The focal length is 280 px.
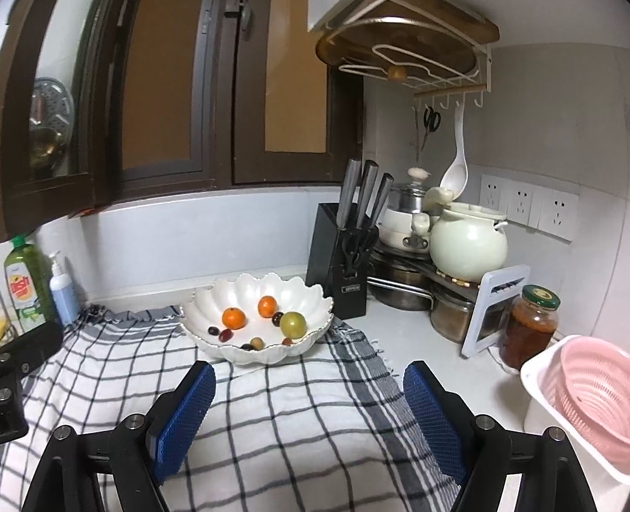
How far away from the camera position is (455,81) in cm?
47.0

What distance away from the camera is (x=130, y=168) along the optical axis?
617mm

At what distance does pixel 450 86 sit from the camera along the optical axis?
498mm

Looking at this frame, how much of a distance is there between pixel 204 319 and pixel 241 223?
236mm

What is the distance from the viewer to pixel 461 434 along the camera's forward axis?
6.3 cm

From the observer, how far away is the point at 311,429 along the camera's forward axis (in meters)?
0.314

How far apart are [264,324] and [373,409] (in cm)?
28.4

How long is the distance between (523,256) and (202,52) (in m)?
0.943

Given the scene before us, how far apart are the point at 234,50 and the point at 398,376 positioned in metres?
0.804

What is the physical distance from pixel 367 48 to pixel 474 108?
0.307 meters

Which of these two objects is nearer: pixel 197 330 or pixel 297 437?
pixel 297 437

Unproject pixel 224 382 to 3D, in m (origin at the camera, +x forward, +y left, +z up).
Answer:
(0.388, 0.140, -0.192)

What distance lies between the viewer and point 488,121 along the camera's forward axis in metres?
0.517

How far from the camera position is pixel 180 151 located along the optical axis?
2.177 ft

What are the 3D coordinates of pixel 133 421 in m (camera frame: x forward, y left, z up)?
(0.064, 0.058, -0.051)

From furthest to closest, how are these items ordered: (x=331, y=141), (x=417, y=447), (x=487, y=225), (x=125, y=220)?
(x=331, y=141) → (x=125, y=220) → (x=487, y=225) → (x=417, y=447)

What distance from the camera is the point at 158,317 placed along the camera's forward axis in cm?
55.3

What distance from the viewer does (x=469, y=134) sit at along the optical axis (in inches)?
22.76

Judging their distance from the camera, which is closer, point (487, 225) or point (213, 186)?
point (487, 225)

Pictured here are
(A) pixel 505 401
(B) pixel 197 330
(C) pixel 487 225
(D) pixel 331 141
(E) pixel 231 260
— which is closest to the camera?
(A) pixel 505 401

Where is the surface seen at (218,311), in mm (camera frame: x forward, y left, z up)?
(563, 203, -115)

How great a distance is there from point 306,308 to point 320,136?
0.467 metres

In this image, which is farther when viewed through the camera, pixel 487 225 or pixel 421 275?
pixel 421 275
